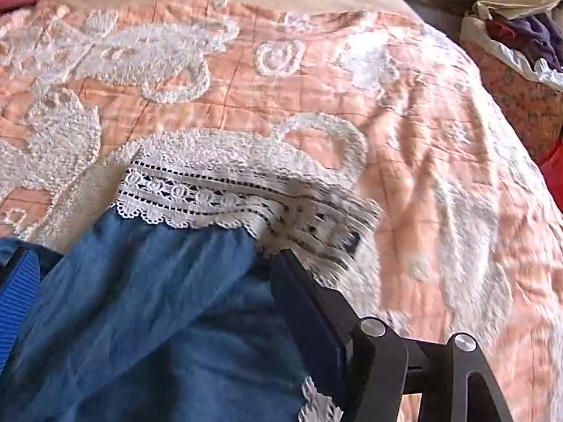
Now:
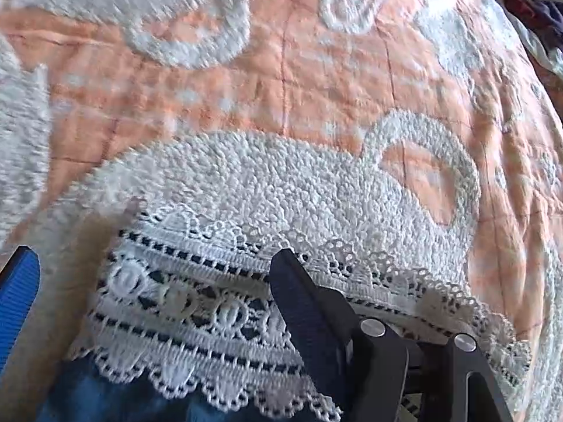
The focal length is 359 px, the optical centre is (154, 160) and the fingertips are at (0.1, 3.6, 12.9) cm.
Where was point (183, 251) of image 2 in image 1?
[158, 167]
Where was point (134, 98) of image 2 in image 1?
[142, 118]
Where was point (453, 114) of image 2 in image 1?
[350, 110]
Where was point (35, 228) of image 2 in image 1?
[93, 170]
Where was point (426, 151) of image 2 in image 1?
[321, 132]
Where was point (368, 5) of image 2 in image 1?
[292, 57]
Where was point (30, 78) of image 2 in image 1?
[89, 113]
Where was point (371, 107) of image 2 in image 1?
[281, 113]
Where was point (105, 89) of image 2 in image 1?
[128, 115]
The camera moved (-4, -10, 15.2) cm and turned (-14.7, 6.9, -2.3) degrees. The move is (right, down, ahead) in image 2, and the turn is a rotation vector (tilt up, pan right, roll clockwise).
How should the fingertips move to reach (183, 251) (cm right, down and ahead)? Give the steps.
Same point in image 1: (158, 167)
Lens distortion: small
Corrected for the turn = (158, 167) rotated by (14.7, -6.9, 2.3) degrees = (115, 72)
Parallax in y = 72 − 251 = -179 px
Pixels from centre = 72 − 160 = -88 px
Depth = (focal length × move down − pixels from centre × move ahead) / parallax = (359 × (-10) − (-88) × 15.2) / (-179) = (-3590 − (-1337.6)) / (-179) = -2252.4 / (-179) = 12.6 cm
Right of the camera = (x − centre x) × depth / focal length = (183 − 154) × 12.6 / 359 = 1.0 cm
Down from the camera = (y − centre y) × depth / focal length = (251 − 160) × 12.6 / 359 = 3.2 cm
Offset = (right, down, depth) − fingertips = (1.0, 3.2, 12.6) − (0.1, 3.6, 12.9) = (0.9, -0.4, -0.3) cm
Between the fingers? yes
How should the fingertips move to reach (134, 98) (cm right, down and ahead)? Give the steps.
Same point in image 1: (142, 118)
Lens distortion: small
Corrected for the turn = (142, 118) rotated by (14.7, -6.9, 2.3) degrees = (100, 17)
Parallax in y = 17 − 98 = -81 px
Pixels from centre = 17 − 160 = -143 px
Depth = (focal length × move down − pixels from centre × move ahead) / parallax = (359 × (-10) − (-143) × 15.2) / (-81) = (-3590 − (-2173.6)) / (-81) = -1416.4 / (-81) = 17.5 cm
Right of the camera = (x − centre x) × depth / focal length = (134 − 154) × 17.5 / 359 = -1.0 cm
Down from the camera = (y − centre y) × depth / focal length = (98 − 160) × 17.5 / 359 = -3.0 cm
Offset = (right, down, depth) − fingertips = (-1.0, -3.0, 17.5) − (0.1, 3.6, 12.9) = (-1.1, -6.6, 4.6) cm
Between the fingers? no
